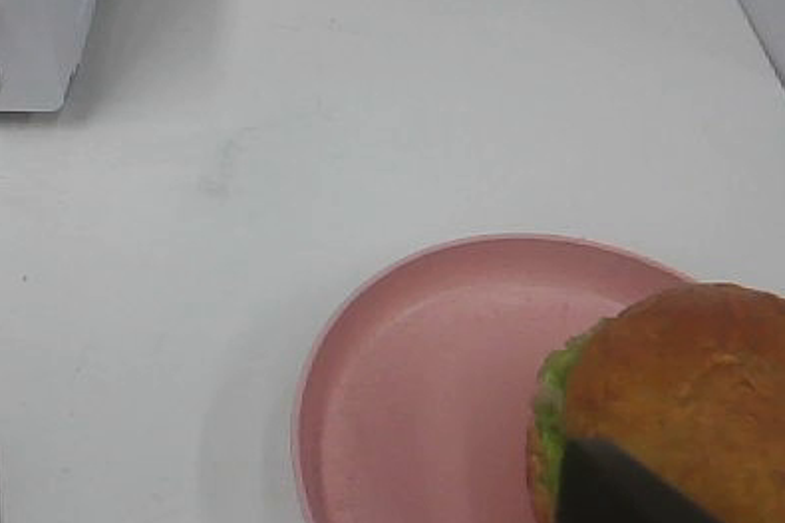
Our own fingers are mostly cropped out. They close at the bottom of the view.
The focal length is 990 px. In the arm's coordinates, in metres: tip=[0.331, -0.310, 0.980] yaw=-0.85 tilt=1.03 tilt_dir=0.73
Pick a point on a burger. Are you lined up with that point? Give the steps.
Burger: at (728, 408)
Going straight down, the gripper lands: below the picture
Error right in the picture ≈ 0.139 m
Error up in the picture ≈ 0.100 m
Picture right, in the arm's axes = (cos(yaw), sin(yaw)) = (cos(-0.85), sin(-0.85)) = (0.660, -0.751)
Picture up, in the arm's axes = (-sin(yaw), cos(yaw)) = (0.751, 0.660)
Move = error right * picture right + error up * picture up = 0.139 * (0.660, -0.751) + 0.100 * (0.751, 0.660) = (0.167, -0.038) m
New position = tip + move = (0.331, -0.310) + (0.167, -0.038) = (0.498, -0.348) m
Length of the move = sqrt(0.167^2 + (-0.038)^2) = 0.171 m
Lined up (within 0.02 m)? 0.171 >= 0.02, so no
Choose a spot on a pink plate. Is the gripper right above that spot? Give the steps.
Pink plate: at (430, 446)
Going straight down, the gripper lands: below the picture
Error right in the picture ≈ 0.064 m
Error up in the picture ≈ 0.134 m
Picture right, in the arm's axes = (cos(yaw), sin(yaw)) = (cos(-0.85), sin(-0.85)) = (0.660, -0.751)
Picture up, in the arm's axes = (-sin(yaw), cos(yaw)) = (0.751, 0.660)
Move = error right * picture right + error up * picture up = 0.064 * (0.660, -0.751) + 0.134 * (0.751, 0.660) = (0.143, 0.040) m
New position = tip + move = (0.331, -0.310) + (0.143, 0.040) = (0.474, -0.270) m
Length of the move = sqrt(0.143^2 + 0.040^2) = 0.148 m
Lined up (within 0.02 m)? 0.148 >= 0.02, so no
